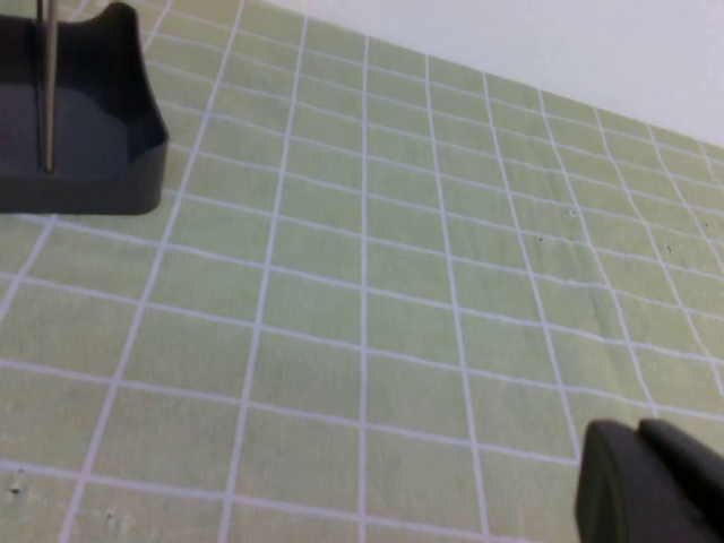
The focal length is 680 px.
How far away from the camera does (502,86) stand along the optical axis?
1.785 ft

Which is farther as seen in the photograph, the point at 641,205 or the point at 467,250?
the point at 641,205

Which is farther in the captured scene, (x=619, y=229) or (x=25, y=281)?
(x=619, y=229)

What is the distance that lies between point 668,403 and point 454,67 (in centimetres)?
31.5

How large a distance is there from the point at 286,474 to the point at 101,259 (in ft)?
0.413

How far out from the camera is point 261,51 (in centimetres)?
47.2

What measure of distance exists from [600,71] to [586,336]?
284 mm

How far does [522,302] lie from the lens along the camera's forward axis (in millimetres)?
366

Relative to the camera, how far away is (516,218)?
0.421 meters

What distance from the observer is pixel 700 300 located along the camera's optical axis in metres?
0.419

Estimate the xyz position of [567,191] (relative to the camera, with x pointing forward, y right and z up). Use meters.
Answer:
(0.462, 0.139, 0.064)

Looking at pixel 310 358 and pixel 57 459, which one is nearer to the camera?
pixel 57 459

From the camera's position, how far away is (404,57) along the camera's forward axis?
1.740 ft

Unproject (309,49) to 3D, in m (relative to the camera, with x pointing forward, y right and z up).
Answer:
(0.495, -0.036, 0.171)

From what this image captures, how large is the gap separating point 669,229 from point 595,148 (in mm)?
88

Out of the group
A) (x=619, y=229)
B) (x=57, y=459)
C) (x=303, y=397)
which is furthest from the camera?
(x=619, y=229)

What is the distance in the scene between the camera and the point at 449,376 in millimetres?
313

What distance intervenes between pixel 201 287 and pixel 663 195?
0.355 metres

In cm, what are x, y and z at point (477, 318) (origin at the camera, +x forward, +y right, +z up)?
(34.6, 6.0, -1.6)

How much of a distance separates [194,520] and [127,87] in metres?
0.256

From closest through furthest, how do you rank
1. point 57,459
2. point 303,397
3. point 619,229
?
point 57,459 < point 303,397 < point 619,229

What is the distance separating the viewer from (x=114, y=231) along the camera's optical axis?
314 millimetres

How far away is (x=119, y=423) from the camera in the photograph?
249mm
